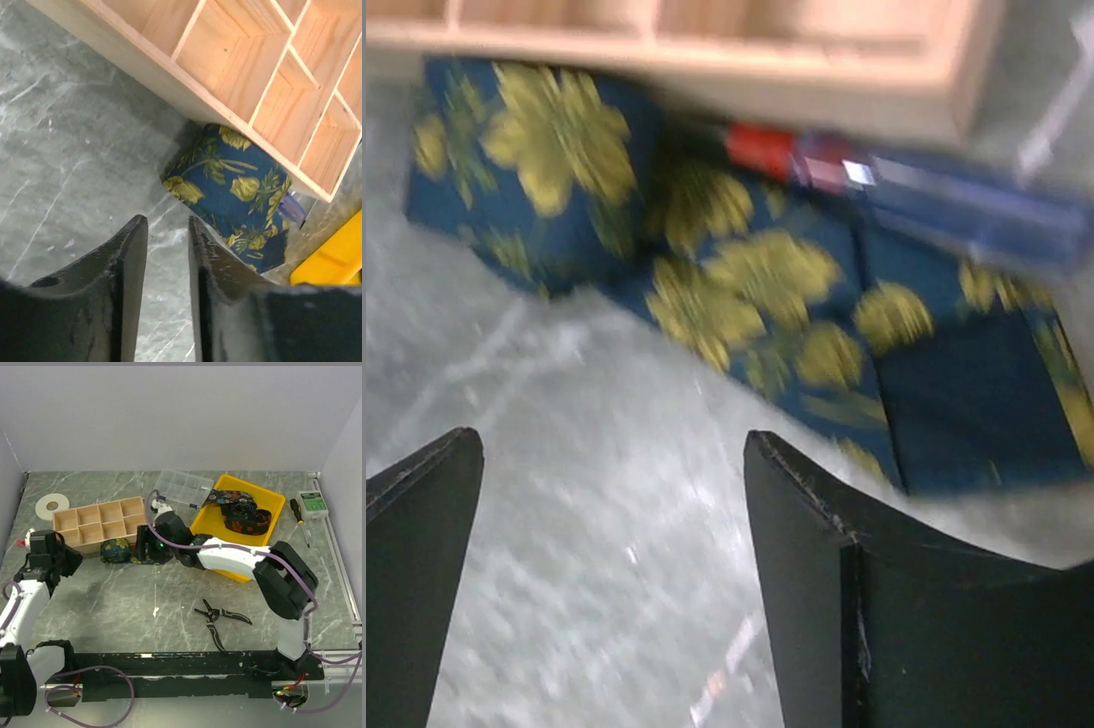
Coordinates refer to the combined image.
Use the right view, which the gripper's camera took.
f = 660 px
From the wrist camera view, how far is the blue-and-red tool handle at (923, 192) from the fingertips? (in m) 0.111 m.
